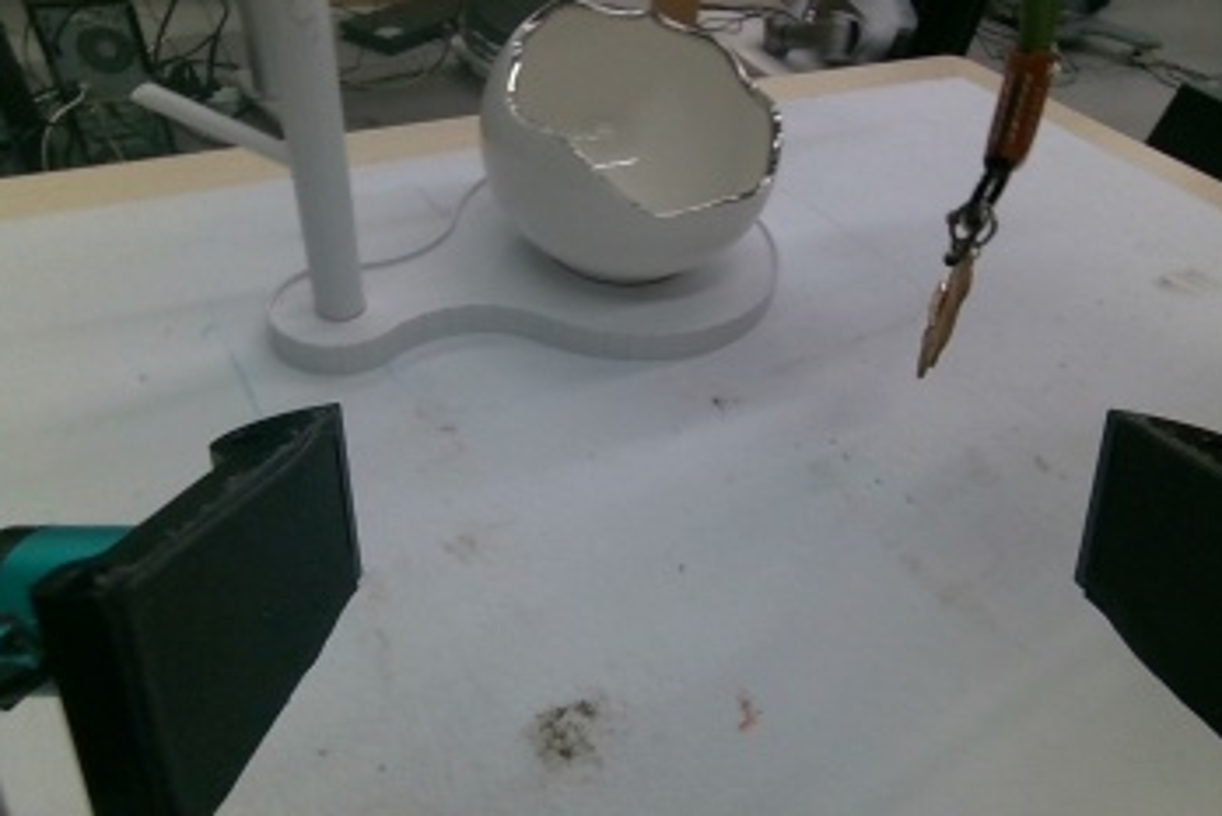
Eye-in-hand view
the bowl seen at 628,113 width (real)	13 cm
